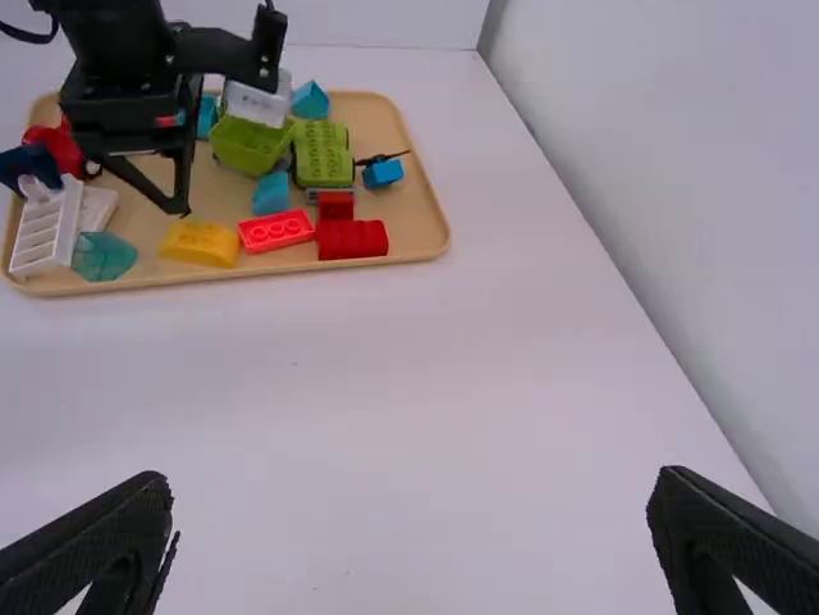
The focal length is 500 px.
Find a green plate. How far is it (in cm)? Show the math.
Position in the image: (321, 154)
Edges: (293, 153), (351, 153)
Size in pixels = 351 - 293 = 58 px
Actual size: about 5.8 cm
Distance from the camera = focal length * actual size / size in pixels = 500 * 5.8 / 58 = 50.0 cm
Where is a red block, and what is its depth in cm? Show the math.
Position in the image: (352, 241)
Edges: (317, 240), (386, 236)
Size in pixels = sqrt((386 - 317)^2 + (240 - 236)^2) = 69 px
Actual size: about 6.3 cm
Distance from the camera = focal length * actual size / size in pixels = 500 * 6.3 / 69 = 45.7 cm
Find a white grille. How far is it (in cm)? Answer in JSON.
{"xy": [47, 233], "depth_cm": 39.3}
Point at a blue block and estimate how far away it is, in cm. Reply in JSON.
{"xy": [383, 172], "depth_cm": 50.2}
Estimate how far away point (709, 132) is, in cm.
44.6
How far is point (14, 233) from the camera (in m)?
0.410
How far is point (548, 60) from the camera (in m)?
0.643
